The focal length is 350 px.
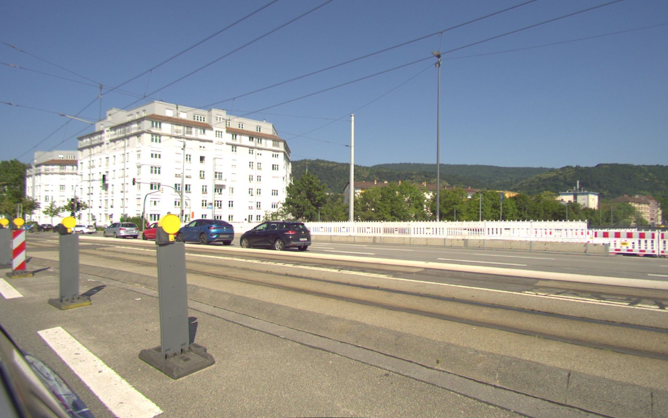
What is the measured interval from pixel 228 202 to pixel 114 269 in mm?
64491

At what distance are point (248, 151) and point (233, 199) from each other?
10.8m

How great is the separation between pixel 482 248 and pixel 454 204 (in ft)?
209

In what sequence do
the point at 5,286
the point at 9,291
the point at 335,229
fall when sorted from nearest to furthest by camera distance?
the point at 9,291 → the point at 5,286 → the point at 335,229

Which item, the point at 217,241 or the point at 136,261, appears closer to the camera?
the point at 136,261

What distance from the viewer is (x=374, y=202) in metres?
67.7

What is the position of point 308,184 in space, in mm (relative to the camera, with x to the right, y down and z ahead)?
(-3609, -3976, 60815)

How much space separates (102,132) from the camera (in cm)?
7229

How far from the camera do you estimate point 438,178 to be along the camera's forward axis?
915 inches

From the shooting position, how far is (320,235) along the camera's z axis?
26.1m

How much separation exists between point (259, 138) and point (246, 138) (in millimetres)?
2982

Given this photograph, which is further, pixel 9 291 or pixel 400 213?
pixel 400 213

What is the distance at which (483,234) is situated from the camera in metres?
18.2

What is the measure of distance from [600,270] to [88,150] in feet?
300

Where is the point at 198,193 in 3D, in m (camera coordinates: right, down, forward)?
(-25.53, -2.66, 67.96)

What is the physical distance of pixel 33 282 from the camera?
8.20 m

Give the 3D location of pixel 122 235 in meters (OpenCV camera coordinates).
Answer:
(-17.66, 2.28, 29.68)

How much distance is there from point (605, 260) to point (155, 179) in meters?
66.0

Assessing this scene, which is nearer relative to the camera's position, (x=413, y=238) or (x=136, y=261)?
(x=136, y=261)

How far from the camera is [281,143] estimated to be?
7974 centimetres

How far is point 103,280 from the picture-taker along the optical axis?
27.3 ft

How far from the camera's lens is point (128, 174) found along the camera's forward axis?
2571 inches

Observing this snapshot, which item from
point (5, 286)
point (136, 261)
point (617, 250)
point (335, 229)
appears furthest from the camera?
point (335, 229)
